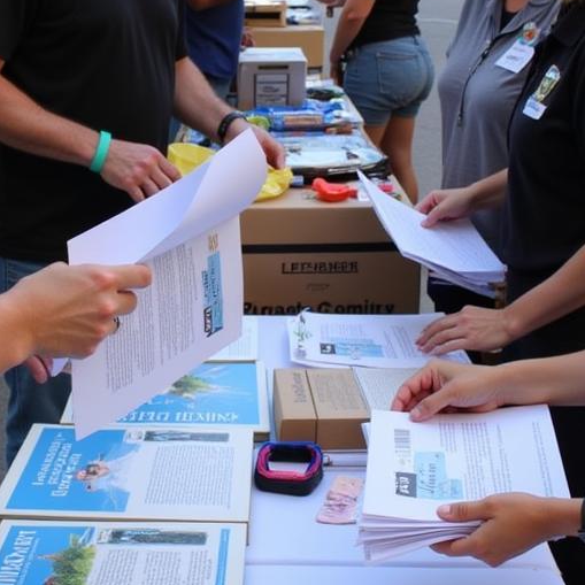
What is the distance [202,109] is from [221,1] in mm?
1751

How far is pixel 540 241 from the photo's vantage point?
7.61ft

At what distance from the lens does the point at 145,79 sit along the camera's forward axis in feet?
8.88

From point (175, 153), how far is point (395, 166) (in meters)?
2.75

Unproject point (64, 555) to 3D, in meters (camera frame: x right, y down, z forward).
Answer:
(-0.33, 0.38, 1.65)

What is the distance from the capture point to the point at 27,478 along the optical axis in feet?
6.12

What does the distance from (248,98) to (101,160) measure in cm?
267

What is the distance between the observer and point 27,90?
2574 millimetres

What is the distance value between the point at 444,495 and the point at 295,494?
35cm

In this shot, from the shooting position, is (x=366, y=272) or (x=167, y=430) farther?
(x=366, y=272)

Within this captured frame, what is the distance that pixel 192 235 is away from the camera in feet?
5.19

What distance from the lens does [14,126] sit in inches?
96.9

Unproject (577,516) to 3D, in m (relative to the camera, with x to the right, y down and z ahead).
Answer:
(0.34, 0.27, 1.45)

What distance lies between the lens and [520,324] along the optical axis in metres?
2.24

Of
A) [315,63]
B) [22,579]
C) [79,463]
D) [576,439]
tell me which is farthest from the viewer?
[315,63]

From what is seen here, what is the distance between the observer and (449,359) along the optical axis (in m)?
2.33

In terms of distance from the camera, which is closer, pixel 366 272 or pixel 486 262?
pixel 486 262

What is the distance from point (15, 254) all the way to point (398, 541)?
1491mm

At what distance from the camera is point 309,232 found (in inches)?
134

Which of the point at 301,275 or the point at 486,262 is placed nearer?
the point at 486,262

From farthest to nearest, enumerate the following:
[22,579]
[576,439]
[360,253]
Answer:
[360,253] → [576,439] → [22,579]

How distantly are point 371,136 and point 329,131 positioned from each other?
1420 mm

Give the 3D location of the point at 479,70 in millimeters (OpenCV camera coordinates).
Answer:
(483, -574, 2958)
